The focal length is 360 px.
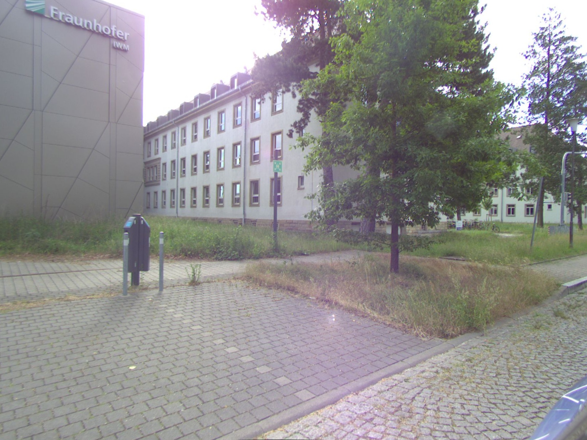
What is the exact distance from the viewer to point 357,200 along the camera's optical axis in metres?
8.33

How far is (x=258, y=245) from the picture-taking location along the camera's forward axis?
12.1 meters

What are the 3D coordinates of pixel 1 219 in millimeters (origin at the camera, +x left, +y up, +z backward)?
(10880, 27, -13205)

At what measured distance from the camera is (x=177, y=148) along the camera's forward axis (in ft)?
140

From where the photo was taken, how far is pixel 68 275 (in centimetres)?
780

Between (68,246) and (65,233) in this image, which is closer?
(68,246)

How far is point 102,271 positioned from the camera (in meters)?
8.33

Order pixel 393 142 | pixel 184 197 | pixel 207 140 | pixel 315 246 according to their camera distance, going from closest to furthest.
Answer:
1. pixel 393 142
2. pixel 315 246
3. pixel 207 140
4. pixel 184 197

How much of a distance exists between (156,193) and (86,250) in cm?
3915

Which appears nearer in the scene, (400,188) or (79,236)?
(400,188)

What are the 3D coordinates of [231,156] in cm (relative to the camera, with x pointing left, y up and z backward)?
(574, 562, -3329)

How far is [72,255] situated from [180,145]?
3381cm

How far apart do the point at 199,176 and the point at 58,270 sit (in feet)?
101

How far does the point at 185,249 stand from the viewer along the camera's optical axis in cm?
1122

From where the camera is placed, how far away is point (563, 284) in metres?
8.04

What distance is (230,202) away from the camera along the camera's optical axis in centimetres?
3335

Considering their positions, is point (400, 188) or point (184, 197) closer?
point (400, 188)

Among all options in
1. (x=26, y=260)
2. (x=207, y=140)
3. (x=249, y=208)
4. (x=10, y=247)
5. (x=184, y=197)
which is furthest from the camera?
(x=184, y=197)

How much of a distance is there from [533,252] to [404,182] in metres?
7.74

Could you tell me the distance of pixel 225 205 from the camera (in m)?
34.0

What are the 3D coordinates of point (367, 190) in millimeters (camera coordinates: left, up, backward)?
(-1523, 597, -7605)

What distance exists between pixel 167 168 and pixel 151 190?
6208mm

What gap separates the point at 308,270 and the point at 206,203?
100 ft
